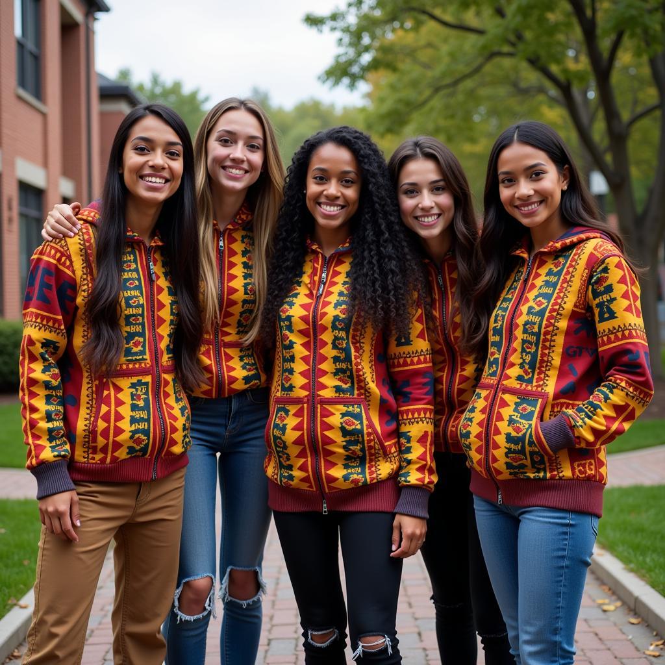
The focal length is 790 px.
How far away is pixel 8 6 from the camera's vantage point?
48.2 feet

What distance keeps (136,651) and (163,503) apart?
0.63 metres

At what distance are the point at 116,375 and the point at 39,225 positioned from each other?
1600cm

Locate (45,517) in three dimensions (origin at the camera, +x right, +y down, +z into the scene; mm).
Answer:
(-1030, 666, 2842)

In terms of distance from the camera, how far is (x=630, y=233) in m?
14.5

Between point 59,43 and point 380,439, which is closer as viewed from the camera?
point 380,439

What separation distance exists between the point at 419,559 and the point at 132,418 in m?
4.07

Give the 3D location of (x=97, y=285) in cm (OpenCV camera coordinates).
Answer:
(-88, -18, 295)

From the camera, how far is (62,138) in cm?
2041

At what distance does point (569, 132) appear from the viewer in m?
22.5

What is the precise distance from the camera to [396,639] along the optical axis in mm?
2988

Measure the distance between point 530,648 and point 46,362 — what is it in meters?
1.99

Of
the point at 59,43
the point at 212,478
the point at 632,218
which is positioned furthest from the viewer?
the point at 59,43

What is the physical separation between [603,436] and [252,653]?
1890mm

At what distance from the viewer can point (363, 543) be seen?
3039 millimetres

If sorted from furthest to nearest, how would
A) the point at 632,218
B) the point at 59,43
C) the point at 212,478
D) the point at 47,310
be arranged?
the point at 59,43
the point at 632,218
the point at 212,478
the point at 47,310

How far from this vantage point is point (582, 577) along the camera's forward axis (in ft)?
9.03

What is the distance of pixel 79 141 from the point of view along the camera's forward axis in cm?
2042

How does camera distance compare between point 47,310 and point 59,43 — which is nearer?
point 47,310

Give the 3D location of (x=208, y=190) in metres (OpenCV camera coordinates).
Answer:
(-0.55, -0.63, 3.52)

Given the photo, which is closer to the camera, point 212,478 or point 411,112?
point 212,478

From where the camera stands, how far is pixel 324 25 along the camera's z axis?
1462cm

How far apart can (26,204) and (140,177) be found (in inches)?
579
